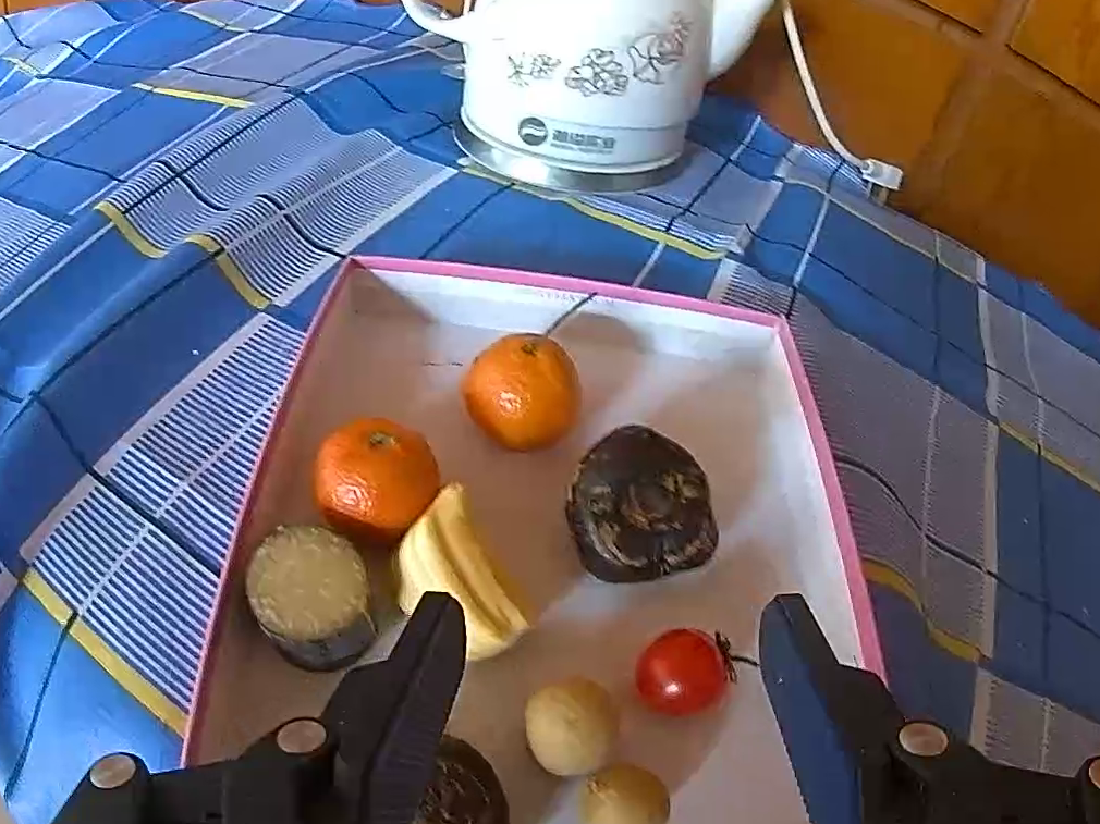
The dark fruit at 640,504 or the cherry tomato at 682,672, which is larger in reality?
A) the cherry tomato B) the dark fruit
Answer:
B) the dark fruit
If we moved the pink-rimmed tray at 810,438 instead of the camera, which way sideways would it need to go to be horizontally centred in the photo?
A) right B) left
Answer:
B) left
Down or up in the picture: which way must the white electric kettle go to end up at the dark fruit at 640,504?
A) up B) down
Answer:
B) down
Horizontally, relative to the pink-rimmed tray at 810,438, is the white electric kettle left or right in the picture?
A) left B) right
Answer:
A) left
Which way along the image's horizontal axis does the dark fruit at 640,504 need to go to meet the pink-rimmed tray at 810,438? Select left or right.
A) right B) left
Answer:
A) right
The white electric kettle is fixed in place. Closer to the camera or farther from it: which way does the cherry tomato at 682,672 have to go to reach it?
A) farther B) closer
Answer:
A) farther
Ignoring horizontal offset, is the white electric kettle down or up from the cherry tomato at 682,672 in the frame?
A) up B) down
Answer:
A) up
